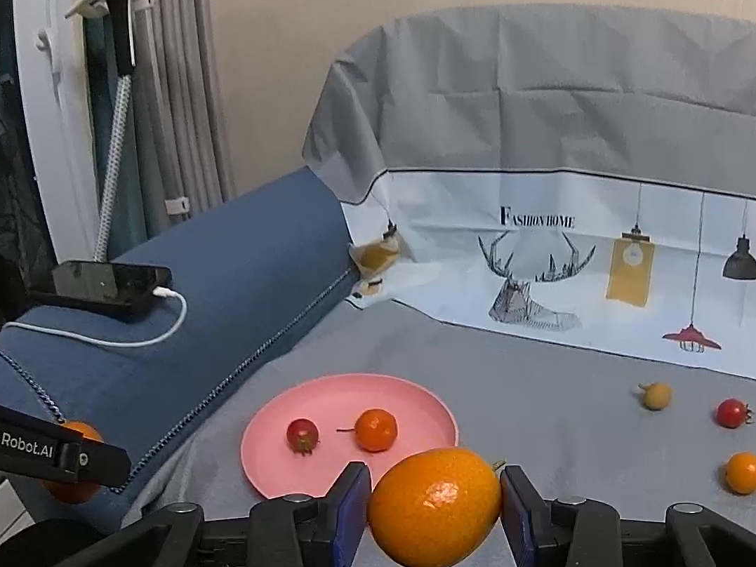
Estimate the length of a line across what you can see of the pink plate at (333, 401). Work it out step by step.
Physical size ≈ 20.1 cm
Edge pixels: (241, 456), (446, 406)
Size in pixels = √((446 - 241)² + (456 - 406)²) = 211 px
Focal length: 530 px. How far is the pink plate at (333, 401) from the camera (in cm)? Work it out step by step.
Distance from the camera = focal length × physical size / size in pixels = 530 × 20.1 / 211 = 50.5 cm
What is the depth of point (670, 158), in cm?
66.5
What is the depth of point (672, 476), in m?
0.44
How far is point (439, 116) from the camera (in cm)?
75.1
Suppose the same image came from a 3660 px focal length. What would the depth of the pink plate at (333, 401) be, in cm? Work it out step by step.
Distance from the camera = focal length × physical size / size in pixels = 3660 × 20.1 / 211 = 348.7 cm
